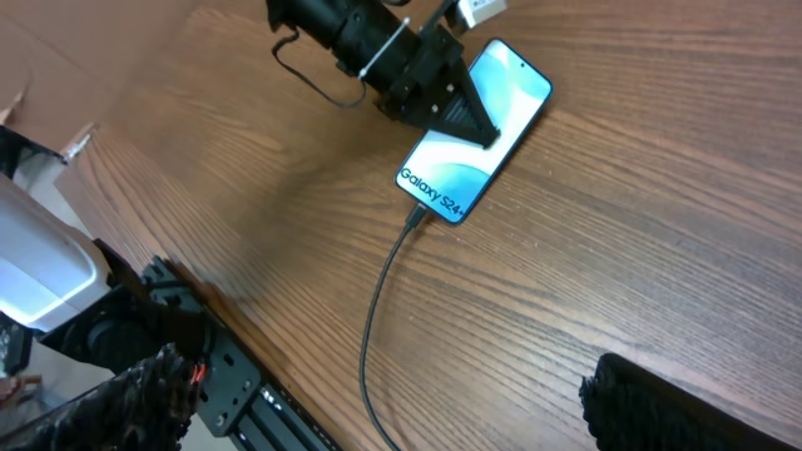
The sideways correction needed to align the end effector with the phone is 0.045 m right.
